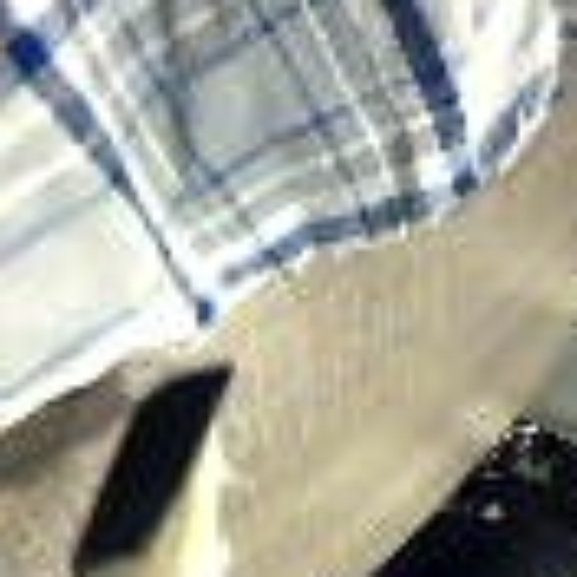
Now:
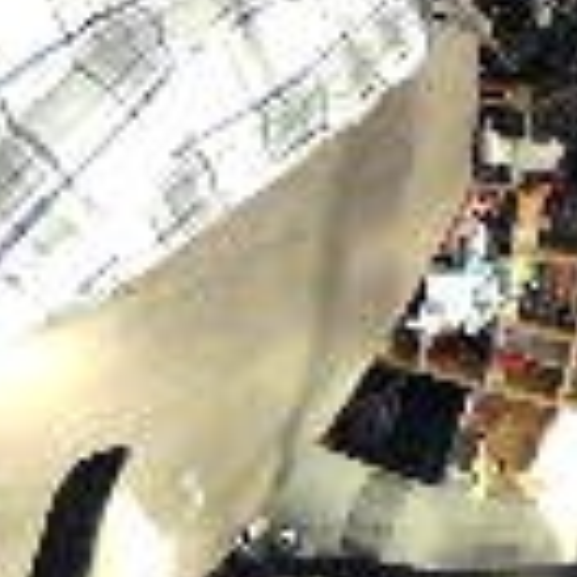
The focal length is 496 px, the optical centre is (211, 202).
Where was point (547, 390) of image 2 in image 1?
out of view
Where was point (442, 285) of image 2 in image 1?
out of view
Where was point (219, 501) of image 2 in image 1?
[512, 356]
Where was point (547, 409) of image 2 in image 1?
out of view
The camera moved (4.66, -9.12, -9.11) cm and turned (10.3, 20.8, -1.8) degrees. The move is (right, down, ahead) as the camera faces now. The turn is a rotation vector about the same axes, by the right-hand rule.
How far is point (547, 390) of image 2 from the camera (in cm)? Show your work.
In image 1: out of view, so can't triangulate
Estimated depth ~ 212.8 cm
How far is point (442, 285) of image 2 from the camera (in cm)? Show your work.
In image 1: out of view, so can't triangulate
Estimated depth ~ 154.6 cm
